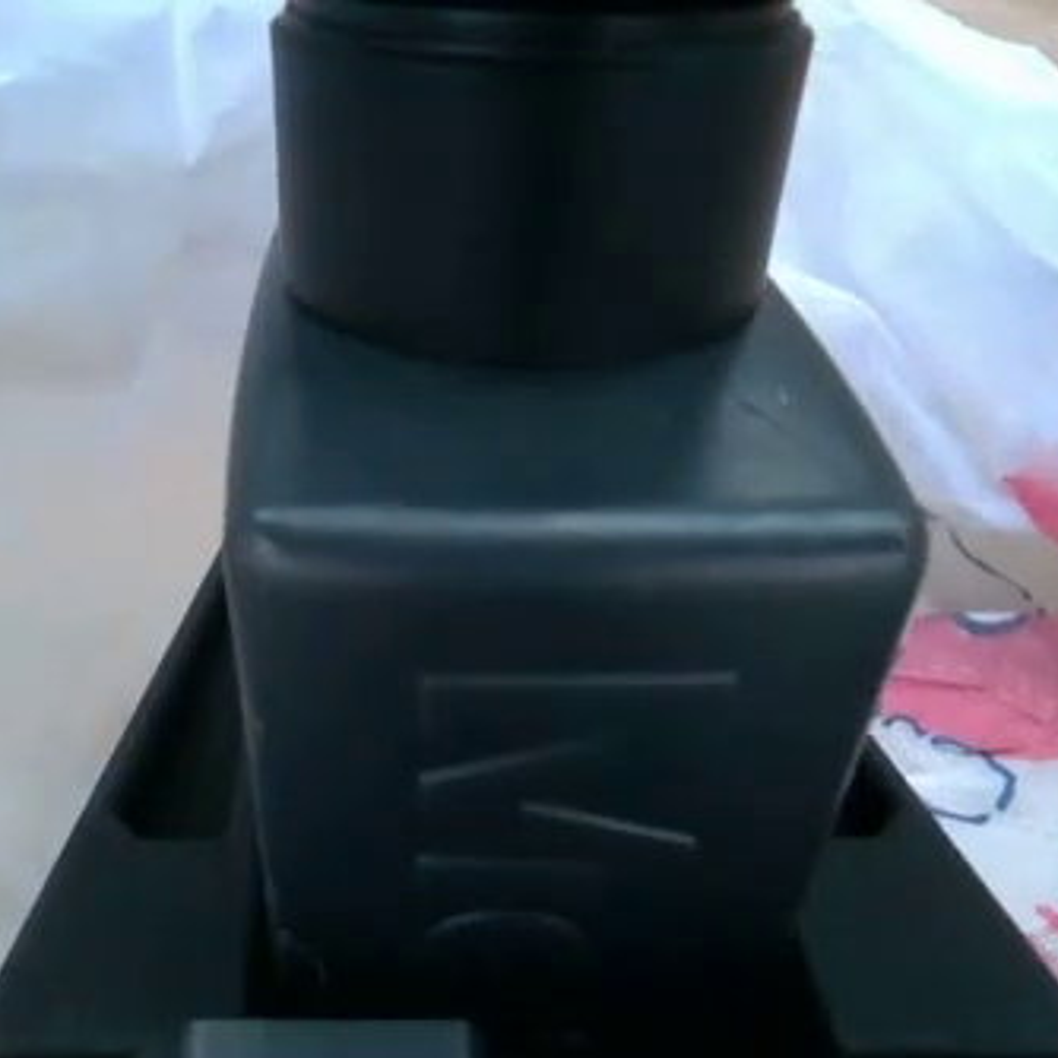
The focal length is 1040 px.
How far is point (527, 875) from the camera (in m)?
0.064
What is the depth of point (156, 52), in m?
0.113
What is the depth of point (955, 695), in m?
0.182
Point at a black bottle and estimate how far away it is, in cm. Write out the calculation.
Position in the image: (578, 543)
Opposite edges: (229, 508), (913, 508)
Size in pixels = 913 - 229 = 684 px
True size ≈ 3.6 cm
Depth = focal length × true size / size in pixels = 1040 × 3.6 / 684 = 5.5 cm
